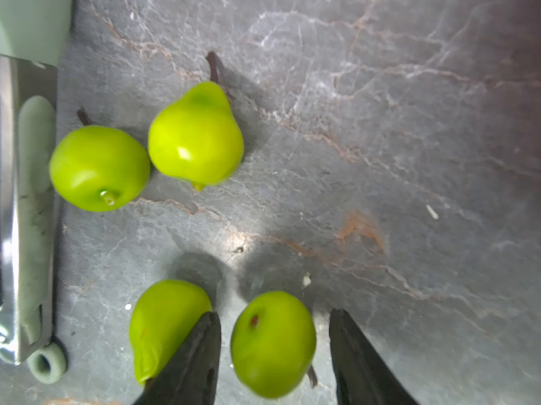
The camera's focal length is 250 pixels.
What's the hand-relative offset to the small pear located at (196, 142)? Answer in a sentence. The displacement from the fingertips to the small pear located at (196, 142) in the end-effector frame is 1.0 inches to the left, 2.5 inches up and 0.4 inches forward.
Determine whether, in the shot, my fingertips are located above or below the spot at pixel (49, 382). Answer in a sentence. The fingertips appear above the spot at pixel (49, 382) in the shot.
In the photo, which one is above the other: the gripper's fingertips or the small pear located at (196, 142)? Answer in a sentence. The small pear located at (196, 142) appears above the gripper's fingertips in the photo.
